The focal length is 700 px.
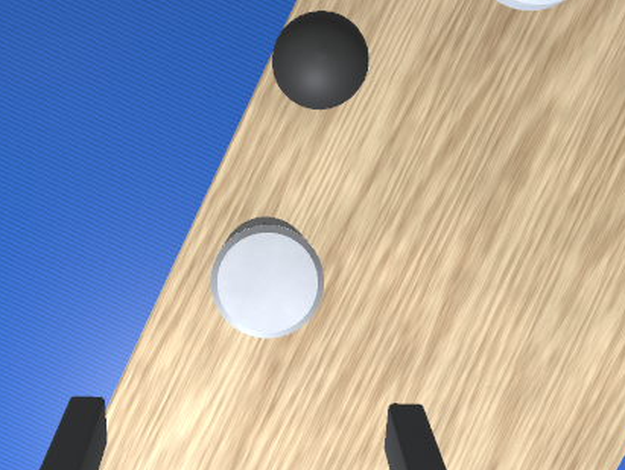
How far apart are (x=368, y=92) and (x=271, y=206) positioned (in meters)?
0.111

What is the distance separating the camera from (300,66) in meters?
0.455

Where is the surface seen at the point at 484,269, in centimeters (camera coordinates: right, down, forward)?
(12.8, 2.6, 53.7)

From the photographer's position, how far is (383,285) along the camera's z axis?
20.94 inches

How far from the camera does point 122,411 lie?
1.717 ft

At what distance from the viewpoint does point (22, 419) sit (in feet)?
3.882

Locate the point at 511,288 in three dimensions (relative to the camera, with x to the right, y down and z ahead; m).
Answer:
(0.148, 0.039, 0.539)

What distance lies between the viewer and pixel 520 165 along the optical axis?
0.533m

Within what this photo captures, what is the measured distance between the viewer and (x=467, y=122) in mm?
528

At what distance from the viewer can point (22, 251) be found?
1.164 m

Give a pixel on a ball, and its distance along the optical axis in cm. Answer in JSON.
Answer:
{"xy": [320, 60], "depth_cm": 45.1}

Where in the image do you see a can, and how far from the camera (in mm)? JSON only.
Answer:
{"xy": [266, 279], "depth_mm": 402}

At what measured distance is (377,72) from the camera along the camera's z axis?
1.708 feet
